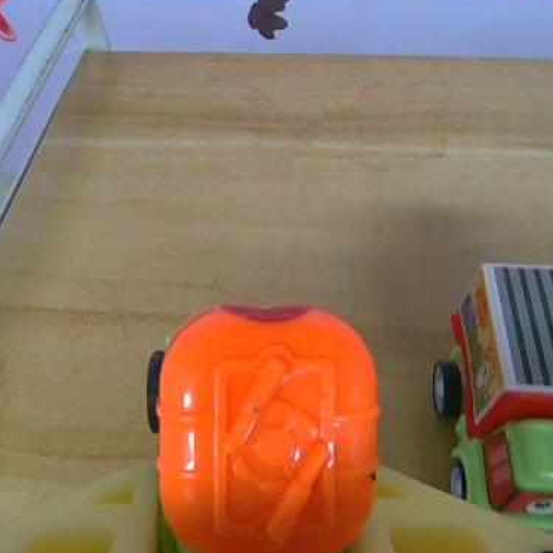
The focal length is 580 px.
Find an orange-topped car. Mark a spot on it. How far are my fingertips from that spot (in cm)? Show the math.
Where the fingertips would meet: pixel (250, 493), depth ≈ 9.3 cm
Orange-topped car: pixel (263, 404), depth ≈ 6.3 cm
Forward = object depth - fingertip depth = 6.3 - 9.3 = -3.0 cm
Right of the fingertips ≈ 0.1 cm
Down from the fingertips ≈ -2.2 cm
Straight-line distance = √(forward² + right² + down²) = √((-3.0)² + 0.1² + (-2.2)²) = 3.7 cm
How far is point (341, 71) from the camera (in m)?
0.22
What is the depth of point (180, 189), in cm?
18.8
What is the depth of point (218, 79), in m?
0.22
